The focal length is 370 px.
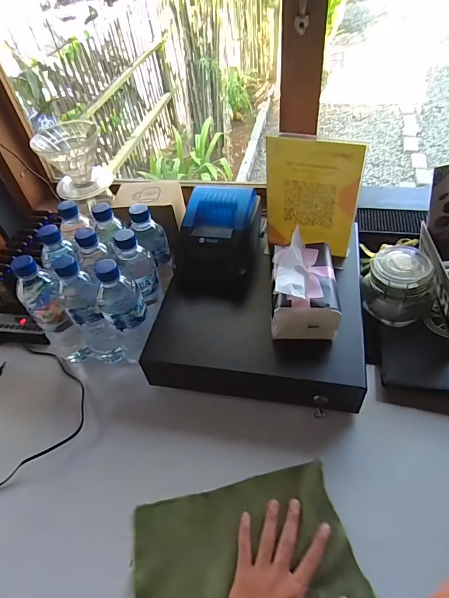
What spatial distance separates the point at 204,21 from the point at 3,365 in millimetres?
2533

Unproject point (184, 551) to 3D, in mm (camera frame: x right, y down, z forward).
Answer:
(-50, 316, 465)

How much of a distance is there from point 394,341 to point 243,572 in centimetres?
40.9

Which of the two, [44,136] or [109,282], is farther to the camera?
[44,136]

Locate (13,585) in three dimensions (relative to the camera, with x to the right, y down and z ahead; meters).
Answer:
(-0.260, 0.353, 0.459)

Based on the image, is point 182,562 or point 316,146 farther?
point 316,146

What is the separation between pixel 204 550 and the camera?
46.4 cm

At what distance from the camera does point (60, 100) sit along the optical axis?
1.953 metres

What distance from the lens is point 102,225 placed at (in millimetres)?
619

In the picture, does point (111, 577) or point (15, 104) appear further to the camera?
point (15, 104)

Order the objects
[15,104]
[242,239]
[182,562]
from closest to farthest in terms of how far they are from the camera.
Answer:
1. [182,562]
2. [242,239]
3. [15,104]

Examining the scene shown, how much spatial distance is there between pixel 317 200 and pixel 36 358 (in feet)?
1.896

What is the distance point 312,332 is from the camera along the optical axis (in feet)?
1.777

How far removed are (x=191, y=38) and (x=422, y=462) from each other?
2.738m

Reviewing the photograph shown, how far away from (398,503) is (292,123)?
0.666m

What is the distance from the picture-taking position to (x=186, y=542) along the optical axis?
47.1cm

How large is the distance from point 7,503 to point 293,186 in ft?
2.079

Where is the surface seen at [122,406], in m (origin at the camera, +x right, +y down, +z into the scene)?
(-0.166, 0.176, 0.609)

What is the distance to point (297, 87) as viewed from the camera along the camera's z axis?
66.7 centimetres

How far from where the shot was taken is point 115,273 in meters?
0.522

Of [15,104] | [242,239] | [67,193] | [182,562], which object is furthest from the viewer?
[15,104]

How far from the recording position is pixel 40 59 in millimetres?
1898

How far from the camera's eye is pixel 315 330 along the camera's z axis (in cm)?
53.8
